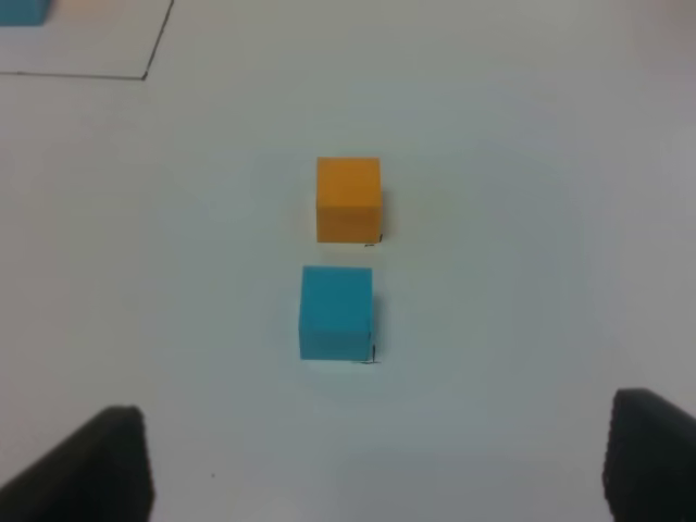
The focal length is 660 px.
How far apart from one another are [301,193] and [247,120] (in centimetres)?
8.2

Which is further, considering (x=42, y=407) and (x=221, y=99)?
(x=221, y=99)

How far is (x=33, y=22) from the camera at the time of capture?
0.547 m

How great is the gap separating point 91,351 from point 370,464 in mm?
175

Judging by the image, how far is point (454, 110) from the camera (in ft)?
1.691

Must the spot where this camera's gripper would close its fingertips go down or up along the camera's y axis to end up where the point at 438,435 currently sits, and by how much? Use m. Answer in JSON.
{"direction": "down", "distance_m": 0.067}

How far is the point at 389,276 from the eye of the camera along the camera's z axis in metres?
0.428

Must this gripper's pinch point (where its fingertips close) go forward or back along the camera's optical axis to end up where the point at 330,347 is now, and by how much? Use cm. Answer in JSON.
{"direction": "forward", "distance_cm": 25.8}

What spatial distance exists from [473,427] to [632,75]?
0.339 meters

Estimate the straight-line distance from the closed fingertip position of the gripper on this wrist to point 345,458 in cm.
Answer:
25.4

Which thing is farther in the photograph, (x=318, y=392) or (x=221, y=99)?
(x=221, y=99)

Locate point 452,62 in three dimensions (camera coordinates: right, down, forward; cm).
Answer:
(8.4, -16.3, 54.6)

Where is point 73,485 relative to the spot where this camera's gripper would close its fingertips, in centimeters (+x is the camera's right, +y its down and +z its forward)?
(-4.0, 0.0, -3.0)

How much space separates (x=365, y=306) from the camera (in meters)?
0.370

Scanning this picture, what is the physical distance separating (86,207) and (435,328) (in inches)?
9.68

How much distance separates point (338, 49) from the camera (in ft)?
1.803

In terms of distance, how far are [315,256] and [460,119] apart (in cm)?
16.9

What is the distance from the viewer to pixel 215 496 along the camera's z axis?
0.349m

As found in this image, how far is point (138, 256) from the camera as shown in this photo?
42.9 cm

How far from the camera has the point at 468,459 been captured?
1.197 ft

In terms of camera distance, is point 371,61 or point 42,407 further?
point 371,61

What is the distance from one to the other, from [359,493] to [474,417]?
79 mm

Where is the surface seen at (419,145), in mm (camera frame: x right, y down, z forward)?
(51, -87, 494)

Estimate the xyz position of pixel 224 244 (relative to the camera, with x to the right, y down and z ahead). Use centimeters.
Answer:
(-8.3, -1.2, 43.7)

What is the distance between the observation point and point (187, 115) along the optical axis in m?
0.500
